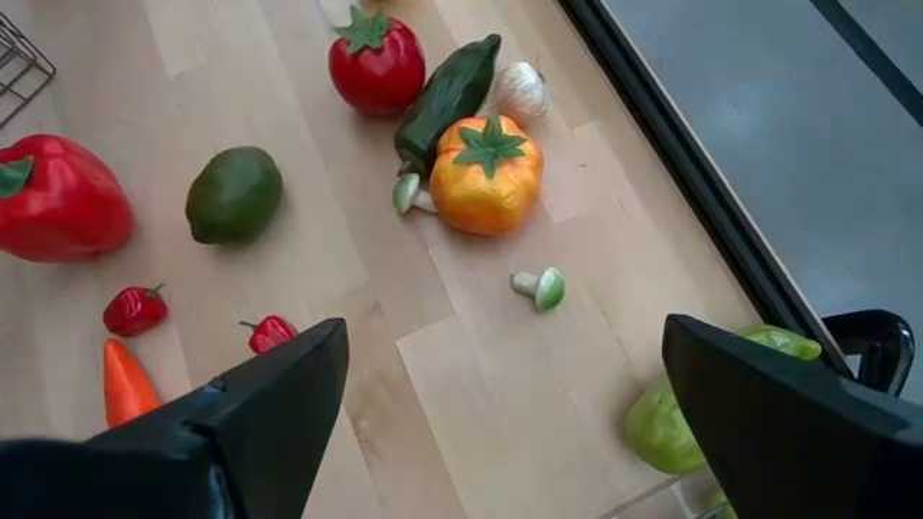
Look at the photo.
Is the garlic bulb at 521,92 higher or lower than the gripper's aim point in the wrist camera, and by what distance (inches)? Answer: 1.9 up
With depth held fixed, what translation aligns the gripper with the tomato at 377,62 (inches)? Answer: 2.7 left, 2.7 up
L/R offset to the green fruit at 235,192 from the tips (inches)? Answer: 6.5 left
What is the remaining forward travel for the fingers to reach the garlic bulb at 521,92 (inches)? Answer: 10.6
